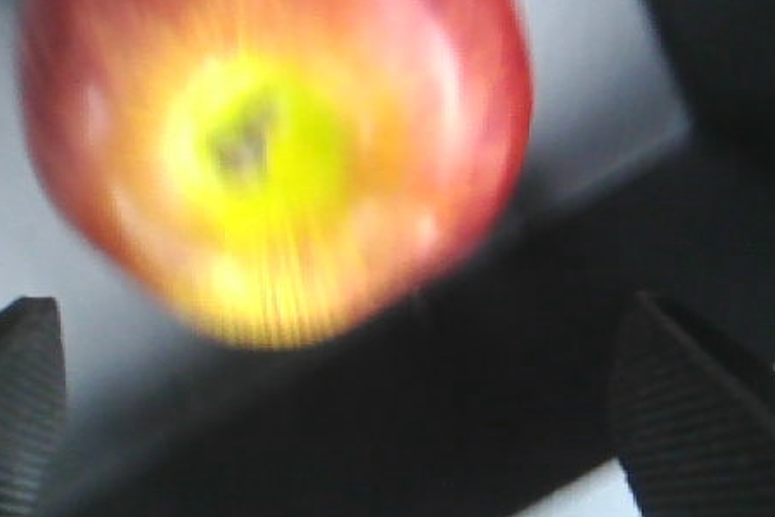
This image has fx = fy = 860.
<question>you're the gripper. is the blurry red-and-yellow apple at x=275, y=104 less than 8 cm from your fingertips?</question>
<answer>yes</answer>
